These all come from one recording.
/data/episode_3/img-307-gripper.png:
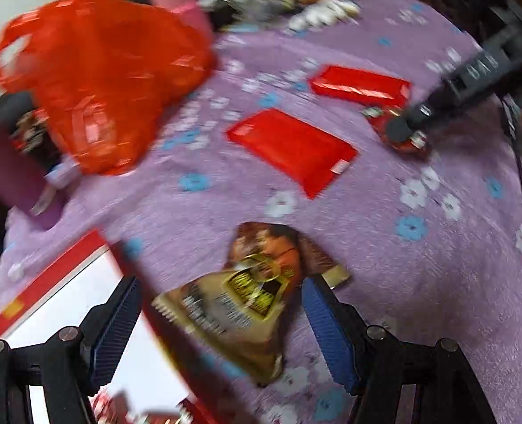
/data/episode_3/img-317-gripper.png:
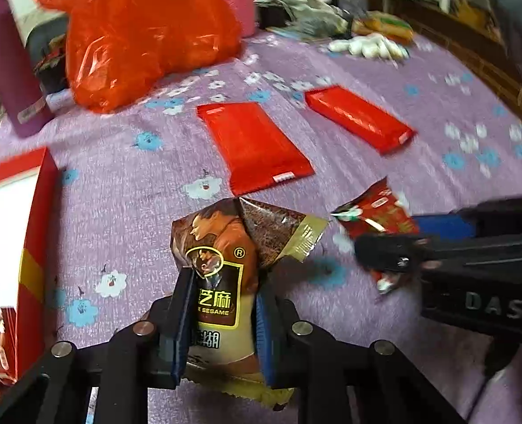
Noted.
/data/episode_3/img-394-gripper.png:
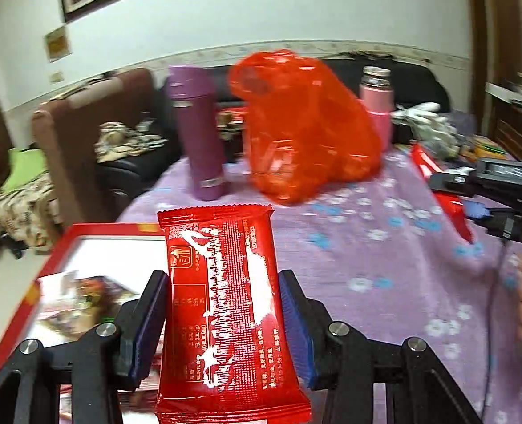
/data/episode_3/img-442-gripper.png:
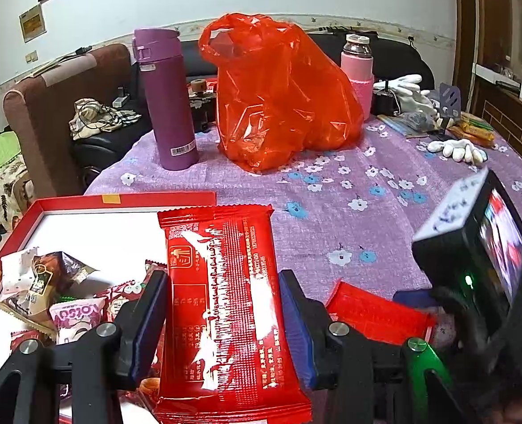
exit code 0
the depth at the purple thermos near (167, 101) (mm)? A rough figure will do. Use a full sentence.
Measured from the camera, the purple thermos near (167, 101) is 345 mm away.

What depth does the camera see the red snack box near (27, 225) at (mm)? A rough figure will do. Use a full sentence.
The camera is separated from the red snack box near (27, 225) by 263 mm.

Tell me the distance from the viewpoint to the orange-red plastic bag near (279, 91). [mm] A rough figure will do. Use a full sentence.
The estimated depth of the orange-red plastic bag near (279, 91) from the camera is 357 mm.

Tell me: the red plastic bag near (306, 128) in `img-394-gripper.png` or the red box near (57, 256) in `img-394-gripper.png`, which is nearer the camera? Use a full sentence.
Between the red box near (57, 256) in `img-394-gripper.png` and the red plastic bag near (306, 128) in `img-394-gripper.png`, the nearer to the camera turns out to be the red box.

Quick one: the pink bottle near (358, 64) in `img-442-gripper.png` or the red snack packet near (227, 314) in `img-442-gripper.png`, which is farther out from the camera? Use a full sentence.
Given the red snack packet near (227, 314) in `img-442-gripper.png` and the pink bottle near (358, 64) in `img-442-gripper.png`, the farther one from the lens is the pink bottle.

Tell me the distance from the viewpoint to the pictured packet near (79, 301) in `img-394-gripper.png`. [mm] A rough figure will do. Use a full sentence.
The pictured packet near (79, 301) in `img-394-gripper.png` has a depth from the camera of 211 mm.

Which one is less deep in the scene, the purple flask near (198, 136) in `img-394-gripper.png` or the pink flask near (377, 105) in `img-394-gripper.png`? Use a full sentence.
When the purple flask near (198, 136) in `img-394-gripper.png` and the pink flask near (377, 105) in `img-394-gripper.png` are compared by distance to the camera, the closer is the purple flask.

